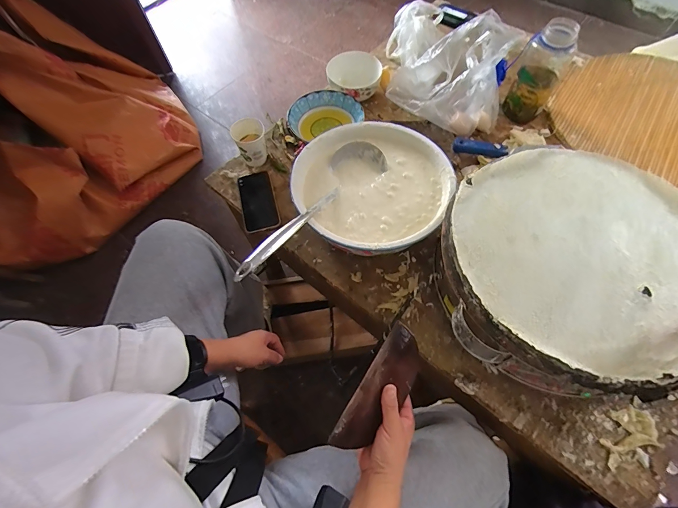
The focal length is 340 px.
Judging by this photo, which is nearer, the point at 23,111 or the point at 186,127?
the point at 23,111

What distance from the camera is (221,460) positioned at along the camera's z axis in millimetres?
385

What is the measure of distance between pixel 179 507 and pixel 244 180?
60.8 cm

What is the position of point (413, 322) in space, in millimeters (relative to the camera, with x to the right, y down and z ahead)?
(130, 120, 587)

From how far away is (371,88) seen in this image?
0.830 m

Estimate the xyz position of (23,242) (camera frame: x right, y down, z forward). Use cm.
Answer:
(-101.3, -3.8, 108.2)

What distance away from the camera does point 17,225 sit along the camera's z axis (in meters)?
1.068

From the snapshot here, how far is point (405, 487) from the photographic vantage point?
428mm

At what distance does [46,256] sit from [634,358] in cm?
151.3

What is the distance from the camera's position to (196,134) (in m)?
1.409

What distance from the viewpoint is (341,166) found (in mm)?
676

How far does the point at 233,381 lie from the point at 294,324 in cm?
44.9

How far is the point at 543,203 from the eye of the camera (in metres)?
0.514

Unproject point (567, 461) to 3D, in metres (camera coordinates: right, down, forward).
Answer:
(0.330, 0.300, 0.487)

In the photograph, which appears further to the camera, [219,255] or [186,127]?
[186,127]

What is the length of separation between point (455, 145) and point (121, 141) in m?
1.179

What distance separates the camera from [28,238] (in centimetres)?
108.7

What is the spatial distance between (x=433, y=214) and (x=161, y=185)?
44.84 inches

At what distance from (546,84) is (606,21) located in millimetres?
1712

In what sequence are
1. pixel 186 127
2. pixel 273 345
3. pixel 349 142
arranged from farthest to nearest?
1. pixel 186 127
2. pixel 349 142
3. pixel 273 345

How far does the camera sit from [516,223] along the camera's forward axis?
1.649 ft

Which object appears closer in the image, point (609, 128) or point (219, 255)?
point (219, 255)

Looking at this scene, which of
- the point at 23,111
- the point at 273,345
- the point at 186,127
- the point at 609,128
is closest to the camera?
the point at 273,345
